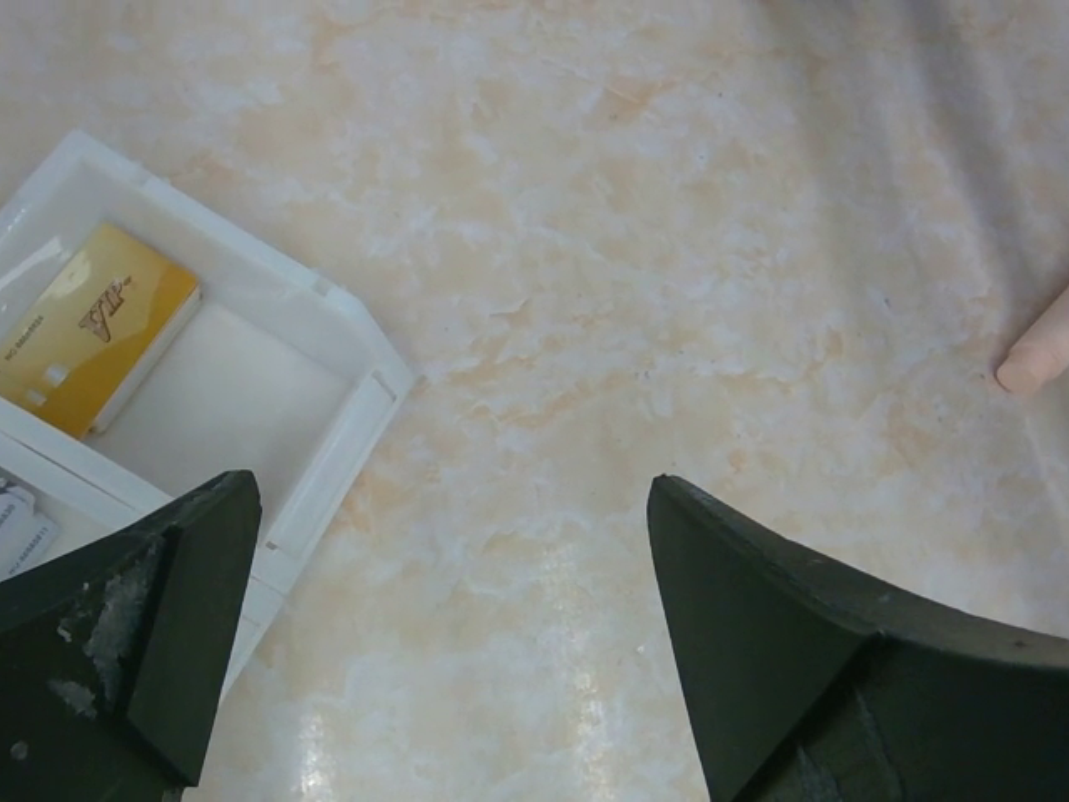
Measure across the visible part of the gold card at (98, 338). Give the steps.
True span ≈ 5.5 cm
Opposite edges: (42, 294), (135, 368)
Span in pixels = √((135 - 42)² + (368 - 294)²) = 119 px
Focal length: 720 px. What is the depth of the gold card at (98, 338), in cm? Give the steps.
Depth = focal length × true span / span in pixels = 720 × 5.5 / 119 = 33.3 cm
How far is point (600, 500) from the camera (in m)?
0.40
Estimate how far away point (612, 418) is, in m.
0.41
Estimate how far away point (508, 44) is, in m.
0.46
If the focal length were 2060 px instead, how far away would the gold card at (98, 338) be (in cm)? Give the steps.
Depth = focal length × true span / span in pixels = 2060 × 5.5 / 119 = 95.2 cm
